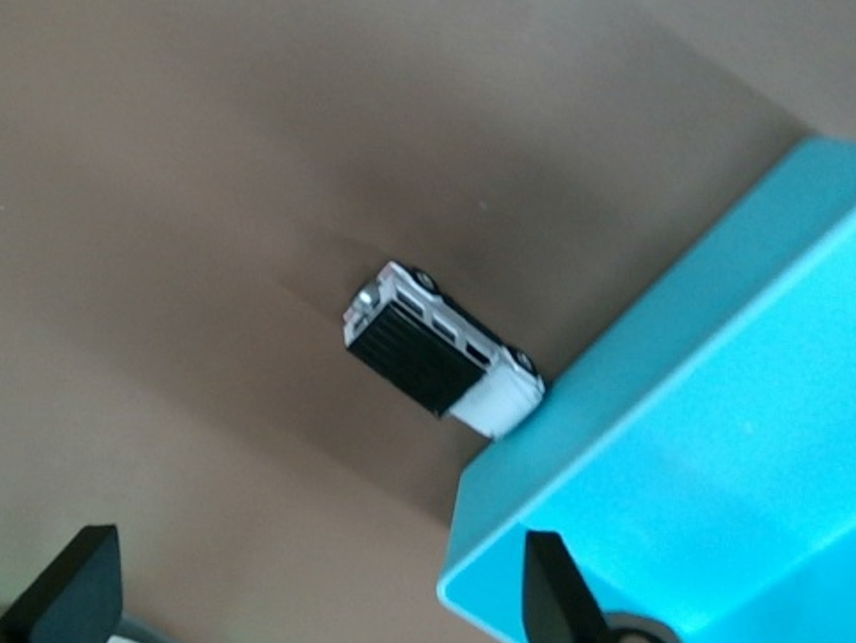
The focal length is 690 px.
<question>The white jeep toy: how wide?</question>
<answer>About 0.059 m.</answer>
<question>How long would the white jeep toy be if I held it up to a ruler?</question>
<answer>About 0.127 m.</answer>
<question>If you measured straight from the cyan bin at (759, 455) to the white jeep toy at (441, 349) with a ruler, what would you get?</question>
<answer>About 0.227 m.</answer>
